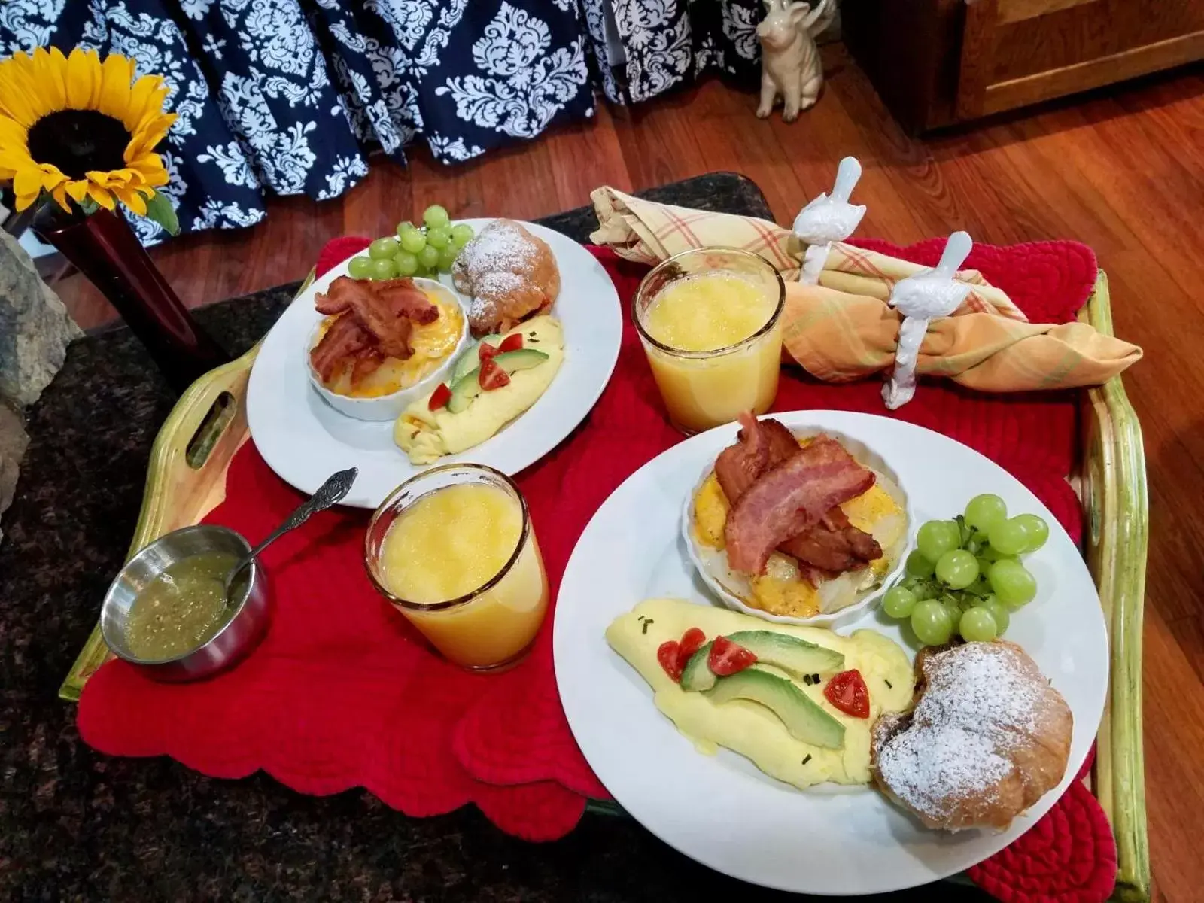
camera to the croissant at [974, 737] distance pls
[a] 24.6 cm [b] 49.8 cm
[b] 49.8 cm
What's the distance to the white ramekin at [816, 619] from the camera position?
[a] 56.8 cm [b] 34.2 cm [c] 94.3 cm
[a] 56.8 cm
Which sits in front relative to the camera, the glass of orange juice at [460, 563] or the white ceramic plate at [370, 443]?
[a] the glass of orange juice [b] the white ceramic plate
[a] the glass of orange juice
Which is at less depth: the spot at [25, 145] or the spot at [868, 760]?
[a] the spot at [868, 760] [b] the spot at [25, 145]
[a] the spot at [868, 760]
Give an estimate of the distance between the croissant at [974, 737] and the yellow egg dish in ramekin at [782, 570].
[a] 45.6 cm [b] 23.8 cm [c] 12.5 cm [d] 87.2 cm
[c] 12.5 cm
